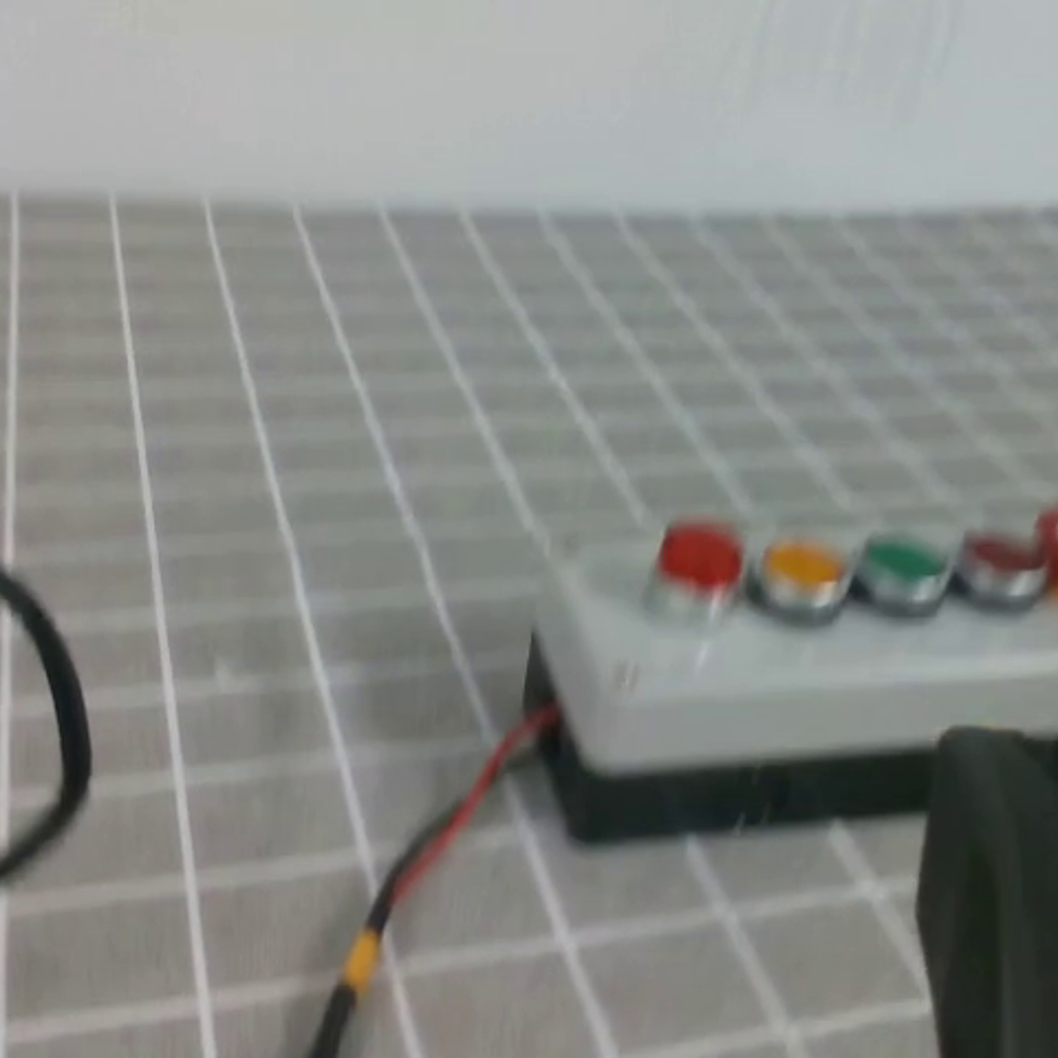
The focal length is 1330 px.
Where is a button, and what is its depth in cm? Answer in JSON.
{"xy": [904, 574], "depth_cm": 39.5}
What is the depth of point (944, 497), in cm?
58.7
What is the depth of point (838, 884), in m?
0.396
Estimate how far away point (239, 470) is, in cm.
54.1
